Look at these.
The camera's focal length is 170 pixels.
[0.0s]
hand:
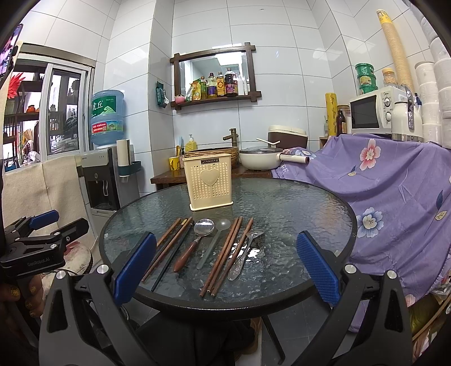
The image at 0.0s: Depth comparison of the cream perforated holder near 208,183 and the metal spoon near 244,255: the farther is the cream perforated holder.
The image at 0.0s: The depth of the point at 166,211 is 53.1 cm.
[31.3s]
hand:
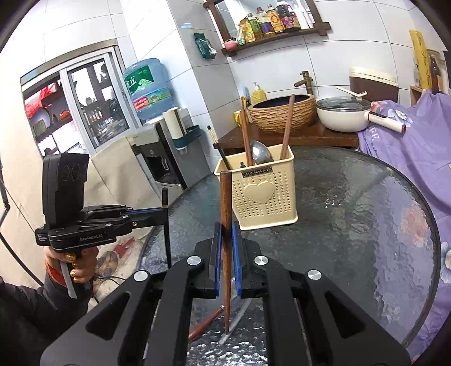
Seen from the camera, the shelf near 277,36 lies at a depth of 74.2 cm.
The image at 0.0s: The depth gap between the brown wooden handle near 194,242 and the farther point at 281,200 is 22.0 cm.
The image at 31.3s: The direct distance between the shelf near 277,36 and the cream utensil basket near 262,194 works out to 103.1 cm.
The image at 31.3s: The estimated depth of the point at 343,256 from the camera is 23.9 cm.
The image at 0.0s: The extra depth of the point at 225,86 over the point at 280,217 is 80.8 cm.
